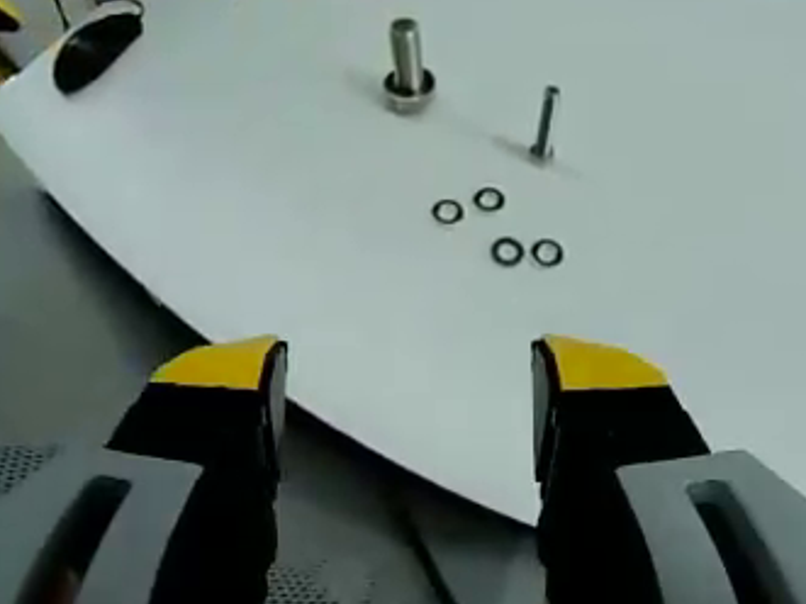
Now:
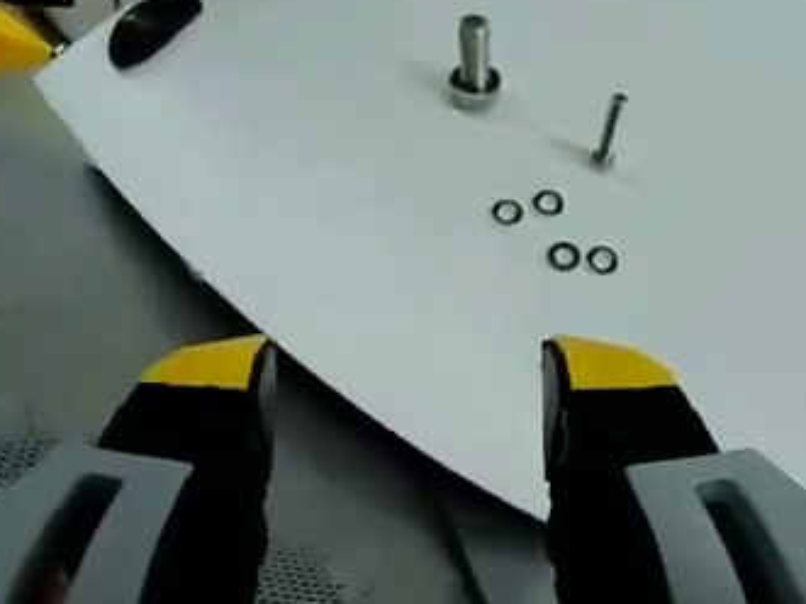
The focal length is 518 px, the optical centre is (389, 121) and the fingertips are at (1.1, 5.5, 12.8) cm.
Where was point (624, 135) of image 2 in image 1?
[560, 128]
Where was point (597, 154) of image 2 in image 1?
[535, 148]
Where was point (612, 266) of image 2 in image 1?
[558, 258]
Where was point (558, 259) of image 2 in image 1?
[502, 255]
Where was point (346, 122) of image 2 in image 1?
[285, 134]
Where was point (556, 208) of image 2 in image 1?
[497, 204]
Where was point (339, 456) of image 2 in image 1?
[299, 466]
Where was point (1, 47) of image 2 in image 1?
out of view
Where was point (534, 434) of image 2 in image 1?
[522, 437]
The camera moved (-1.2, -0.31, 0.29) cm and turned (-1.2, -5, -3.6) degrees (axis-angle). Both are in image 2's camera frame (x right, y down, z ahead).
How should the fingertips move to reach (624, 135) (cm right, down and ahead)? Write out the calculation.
Same point in image 1: (560, 128)
Lens distortion: too large to triangulate
Estimated depth ≈ 33.2 cm
Right of the camera ≈ 16.2 cm
Down from the camera ≈ 1.0 cm
From the fingertips = (right, down, depth) - fingertips = (16.2, 1.0, 33.2) - (1.1, 5.5, 12.8) = (15.1, -4.5, 20.4) cm
Between the fingers? no
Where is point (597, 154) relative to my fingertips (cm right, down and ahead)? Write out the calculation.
Same point in image 1: (535, 148)
Lens distortion: too large to triangulate
Estimated depth ≈ 31.3 cm
Right of the camera ≈ 13.3 cm
Down from the camera ≈ 2.2 cm
From the fingertips = (right, down, depth) - fingertips = (13.3, 2.2, 31.3) - (1.1, 5.5, 12.8) = (12.2, -3.3, 18.5) cm
Between the fingers? no
